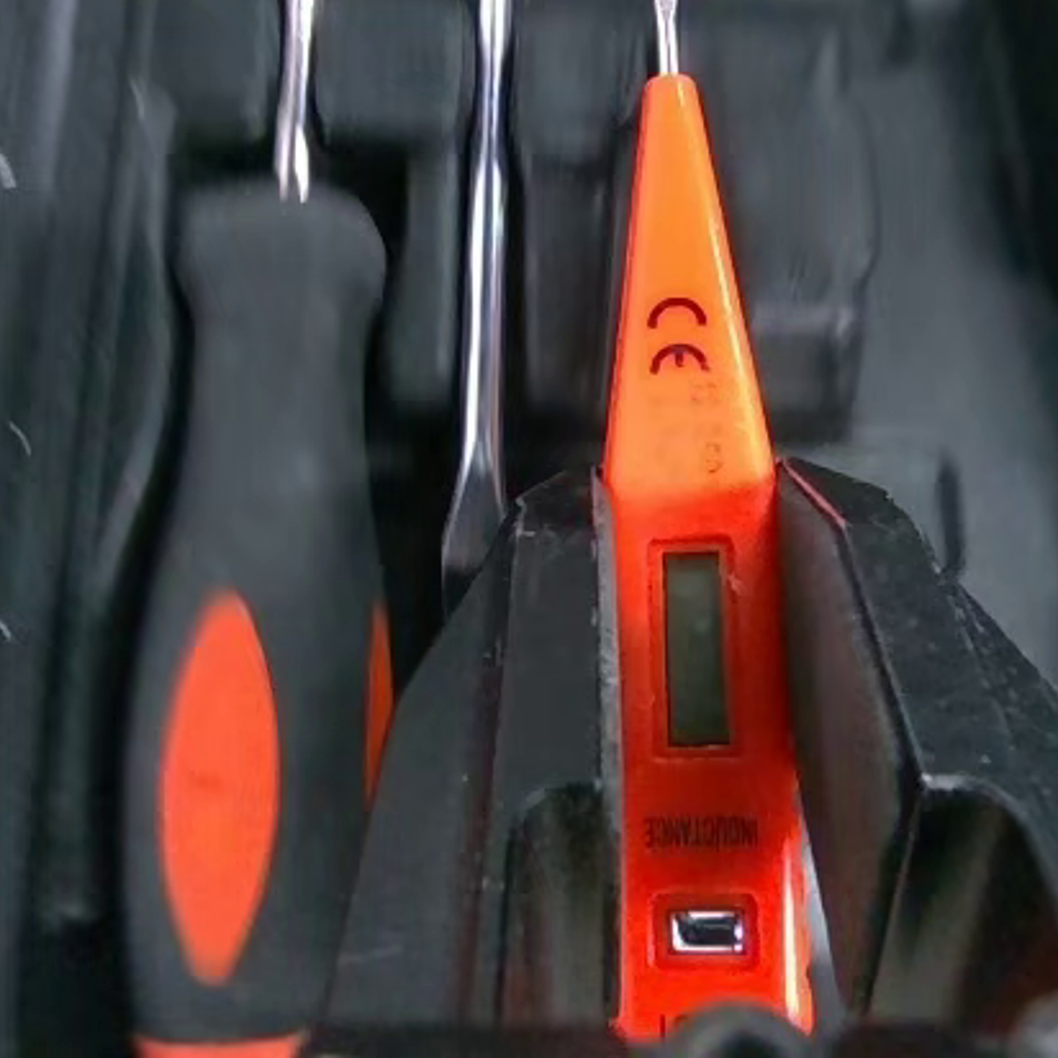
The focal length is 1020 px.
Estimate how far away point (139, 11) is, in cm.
11.6
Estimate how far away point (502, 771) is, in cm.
6.1
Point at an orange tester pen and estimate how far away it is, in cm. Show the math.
Location: (676, 378)
Endpoints: (607, 493), (776, 488)
Span in the image = sqrt((776 - 607)^2 + (493 - 488)^2) = 169 px
True span: about 1.6 cm
Distance from the camera = focal length * true span / span in the image = 1020 * 1.6 / 169 = 9.7 cm
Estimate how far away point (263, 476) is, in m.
0.101
